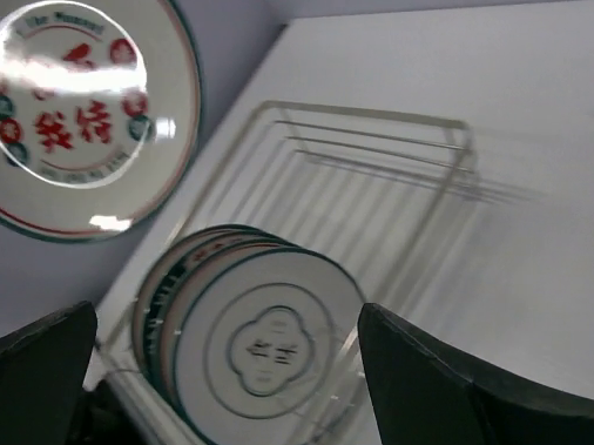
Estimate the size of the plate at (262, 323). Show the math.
Actual span ≈ 18.6 cm
Edge pixels: (196, 433), (299, 248)
Span in pixels = √((299 − 196)² + (433 − 248)²) = 212 px
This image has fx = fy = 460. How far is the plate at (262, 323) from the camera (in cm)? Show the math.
Depth = focal length × actual span / span in pixels = 460 × 18.6 / 212 = 40.4 cm
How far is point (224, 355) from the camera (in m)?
0.41
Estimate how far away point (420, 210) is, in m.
0.52
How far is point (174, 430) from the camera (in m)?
0.60
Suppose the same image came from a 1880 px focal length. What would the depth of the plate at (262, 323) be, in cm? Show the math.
Depth = focal length × actual span / span in pixels = 1880 × 18.6 / 212 = 164.9 cm
